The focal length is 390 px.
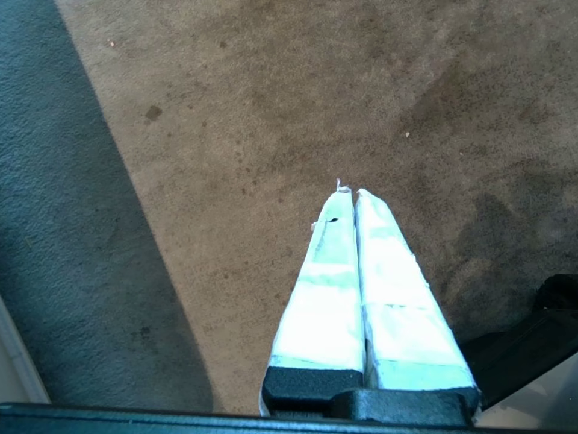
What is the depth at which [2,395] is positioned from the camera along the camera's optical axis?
434mm

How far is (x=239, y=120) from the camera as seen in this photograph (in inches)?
22.47

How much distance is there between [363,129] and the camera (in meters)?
0.55

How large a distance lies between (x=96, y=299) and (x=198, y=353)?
18.0cm

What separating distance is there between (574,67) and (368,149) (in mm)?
304

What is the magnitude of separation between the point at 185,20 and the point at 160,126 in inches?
6.01

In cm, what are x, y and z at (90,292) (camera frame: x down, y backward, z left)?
(11.8, -62.7, 30.8)

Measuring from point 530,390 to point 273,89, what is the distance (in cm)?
47.1

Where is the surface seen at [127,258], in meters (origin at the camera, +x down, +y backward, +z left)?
(0.065, -0.614, 0.245)

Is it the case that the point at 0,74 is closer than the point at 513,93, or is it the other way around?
the point at 513,93

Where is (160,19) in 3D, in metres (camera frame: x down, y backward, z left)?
(-0.278, -0.565, 0.180)

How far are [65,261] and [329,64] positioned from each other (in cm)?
49.7

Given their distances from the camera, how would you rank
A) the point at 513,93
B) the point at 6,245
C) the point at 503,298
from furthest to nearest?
1. the point at 6,245
2. the point at 503,298
3. the point at 513,93

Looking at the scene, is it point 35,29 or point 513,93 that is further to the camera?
point 35,29

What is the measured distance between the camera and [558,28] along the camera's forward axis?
509 mm

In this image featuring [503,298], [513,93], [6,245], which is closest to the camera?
[513,93]

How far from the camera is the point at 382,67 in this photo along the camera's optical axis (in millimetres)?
541

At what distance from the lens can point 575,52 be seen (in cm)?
51.1

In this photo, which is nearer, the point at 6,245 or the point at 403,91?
the point at 403,91

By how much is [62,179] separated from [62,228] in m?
0.07

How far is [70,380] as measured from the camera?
649 millimetres

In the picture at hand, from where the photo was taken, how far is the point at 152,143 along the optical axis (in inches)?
23.15

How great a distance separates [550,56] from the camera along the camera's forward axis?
515 millimetres
